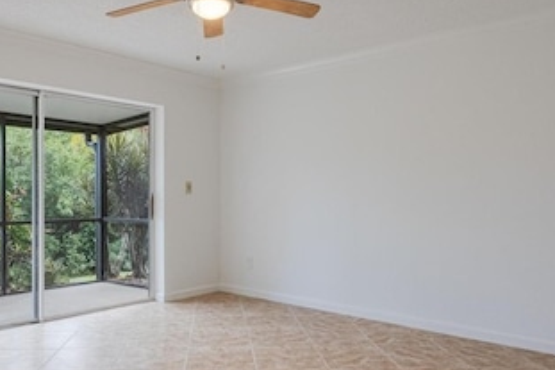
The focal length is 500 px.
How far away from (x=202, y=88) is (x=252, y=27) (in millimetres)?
1792

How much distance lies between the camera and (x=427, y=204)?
4.41 metres

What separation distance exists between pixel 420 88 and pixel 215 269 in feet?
9.63

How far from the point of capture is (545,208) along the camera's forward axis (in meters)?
3.86

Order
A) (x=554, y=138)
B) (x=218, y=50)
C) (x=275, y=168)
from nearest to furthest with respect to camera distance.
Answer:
(x=554, y=138) → (x=218, y=50) → (x=275, y=168)

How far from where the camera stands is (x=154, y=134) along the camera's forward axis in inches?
207

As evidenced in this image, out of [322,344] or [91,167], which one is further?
[91,167]

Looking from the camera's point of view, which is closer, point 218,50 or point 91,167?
point 218,50

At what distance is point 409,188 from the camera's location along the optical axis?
4.51m

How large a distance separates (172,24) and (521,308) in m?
3.38

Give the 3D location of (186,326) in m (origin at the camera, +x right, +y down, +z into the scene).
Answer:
(-0.80, 1.22, 4.24)

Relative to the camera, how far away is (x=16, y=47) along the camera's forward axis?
3.94 meters

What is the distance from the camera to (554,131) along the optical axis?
3830mm

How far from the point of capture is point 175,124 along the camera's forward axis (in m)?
5.30

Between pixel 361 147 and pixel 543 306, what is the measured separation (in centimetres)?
193

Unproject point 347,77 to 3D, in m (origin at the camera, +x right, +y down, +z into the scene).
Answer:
(0.63, -1.01, 4.88)

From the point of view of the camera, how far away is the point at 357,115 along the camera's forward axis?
4816 mm

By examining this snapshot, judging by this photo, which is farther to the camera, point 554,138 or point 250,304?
point 250,304

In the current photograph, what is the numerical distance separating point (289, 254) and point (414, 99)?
195 centimetres

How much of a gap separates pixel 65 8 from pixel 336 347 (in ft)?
10.3

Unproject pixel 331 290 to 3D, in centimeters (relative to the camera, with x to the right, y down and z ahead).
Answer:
(50, 103, 494)

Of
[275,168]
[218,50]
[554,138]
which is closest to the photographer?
[554,138]

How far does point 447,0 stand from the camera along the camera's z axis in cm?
357
